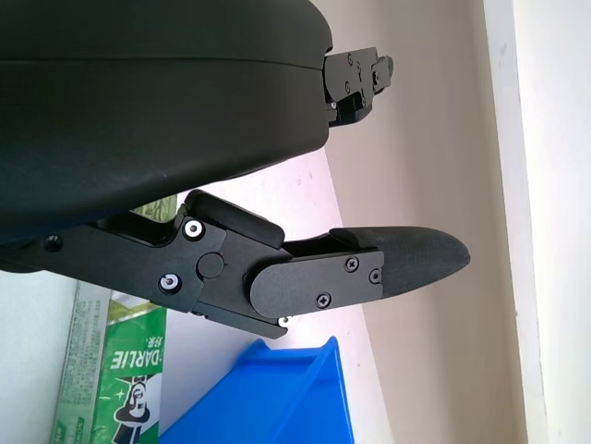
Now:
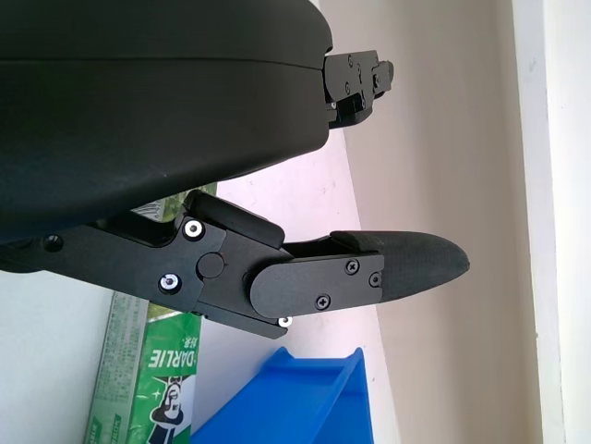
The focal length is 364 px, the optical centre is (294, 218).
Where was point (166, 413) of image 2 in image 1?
[131, 412]
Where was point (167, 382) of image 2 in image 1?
[131, 382]
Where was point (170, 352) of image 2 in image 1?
[133, 353]
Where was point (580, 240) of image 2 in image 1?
[555, 221]
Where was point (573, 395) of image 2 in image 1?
[552, 371]
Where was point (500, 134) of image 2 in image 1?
[474, 119]
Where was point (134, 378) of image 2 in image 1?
[96, 380]
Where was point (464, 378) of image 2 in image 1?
[448, 360]
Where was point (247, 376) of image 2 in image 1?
[222, 370]
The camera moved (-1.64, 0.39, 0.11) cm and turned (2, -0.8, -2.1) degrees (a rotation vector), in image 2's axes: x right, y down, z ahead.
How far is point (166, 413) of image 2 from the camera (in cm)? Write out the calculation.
Same point in image 1: (131, 412)
Lens distortion: small
Corrected for the turn = (131, 412) rotated by (-2, 0.8, 2.1) degrees = (127, 421)
Disparity in x = 127 - 166 = -39 px
Pixels from centre = 127 - 294 = -167 px
Depth = (focal length * move right - pixels from centre * move ahead) / disparity = (364 * (-1.64) - (-167) * 0.11) / (-39) = (-596.96 - (-18.37)) / (-39) = -578.59 / (-39) = 14.8 cm
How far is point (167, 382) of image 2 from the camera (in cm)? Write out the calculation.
Same point in image 1: (131, 382)
Lens distortion: small
Corrected for the turn = (131, 382) rotated by (-2, 0.8, 2.1) degrees = (128, 390)
Disparity in x = 128 - 167 = -39 px
Pixels from centre = 128 - 294 = -166 px
Depth = (focal length * move right - pixels from centre * move ahead) / disparity = (364 * (-1.64) - (-166) * 0.11) / (-39) = (-596.96 - (-18.26)) / (-39) = -578.7 / (-39) = 14.8 cm
